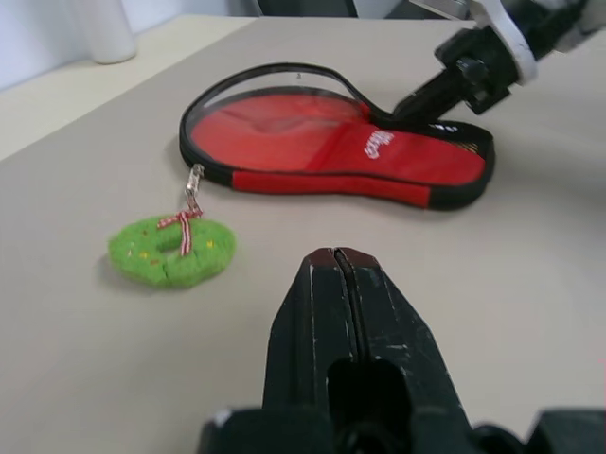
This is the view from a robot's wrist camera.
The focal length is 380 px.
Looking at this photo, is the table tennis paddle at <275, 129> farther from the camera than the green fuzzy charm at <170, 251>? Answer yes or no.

yes

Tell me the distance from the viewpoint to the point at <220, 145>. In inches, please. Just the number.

12.4

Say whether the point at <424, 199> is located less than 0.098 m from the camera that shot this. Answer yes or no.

no

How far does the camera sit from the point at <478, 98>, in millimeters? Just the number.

272

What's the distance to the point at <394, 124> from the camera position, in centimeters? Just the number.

30.9

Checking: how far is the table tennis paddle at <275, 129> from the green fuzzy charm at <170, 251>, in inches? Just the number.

6.0

